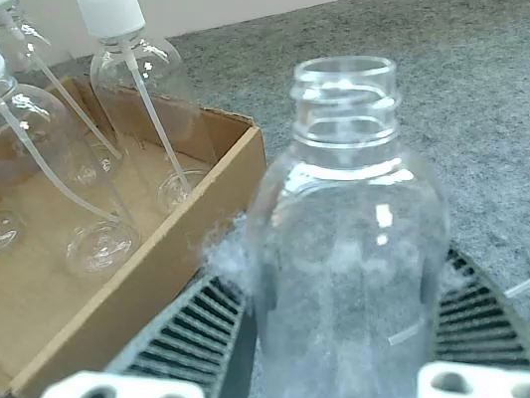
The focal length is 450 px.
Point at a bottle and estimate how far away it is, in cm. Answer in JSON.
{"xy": [140, 82], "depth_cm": 19.3}
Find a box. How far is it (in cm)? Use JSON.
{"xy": [25, 345], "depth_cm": 20.3}
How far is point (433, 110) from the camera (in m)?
0.291
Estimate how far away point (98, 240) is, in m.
0.243
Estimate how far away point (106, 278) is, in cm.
22.5
